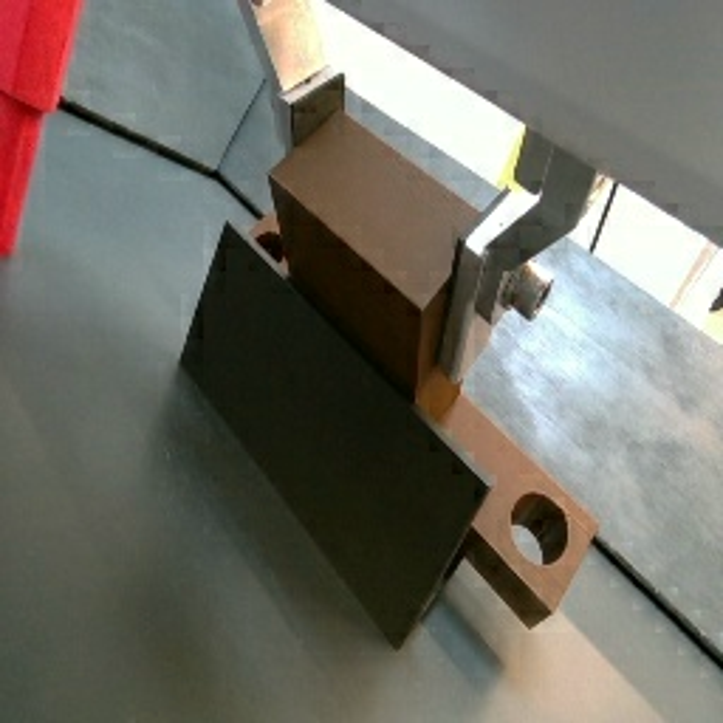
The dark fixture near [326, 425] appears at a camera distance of 14.6 cm.
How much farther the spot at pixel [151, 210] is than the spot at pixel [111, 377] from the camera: 15.0 cm.
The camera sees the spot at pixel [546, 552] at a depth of 16.1 cm.
